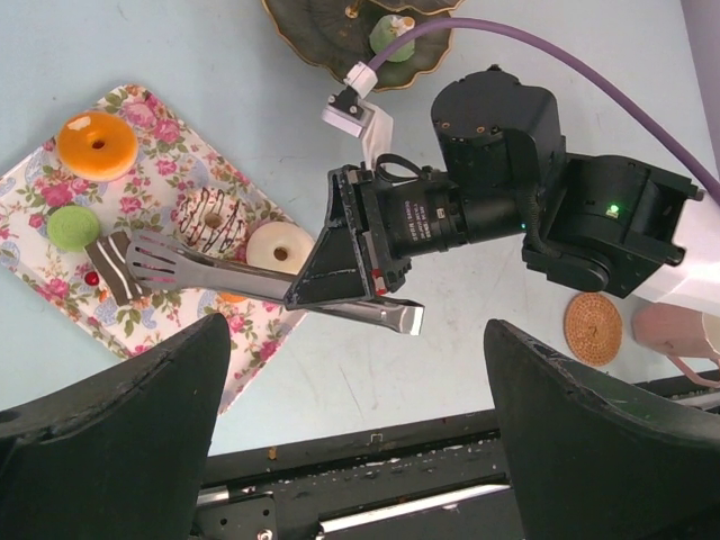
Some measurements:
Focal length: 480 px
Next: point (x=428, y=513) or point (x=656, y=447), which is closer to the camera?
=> point (x=656, y=447)
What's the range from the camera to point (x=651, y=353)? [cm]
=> 68.0
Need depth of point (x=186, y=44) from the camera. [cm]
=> 53.0
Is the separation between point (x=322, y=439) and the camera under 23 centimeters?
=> No
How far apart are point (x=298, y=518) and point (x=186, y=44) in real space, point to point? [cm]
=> 51.8
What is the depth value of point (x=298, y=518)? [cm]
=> 48.5
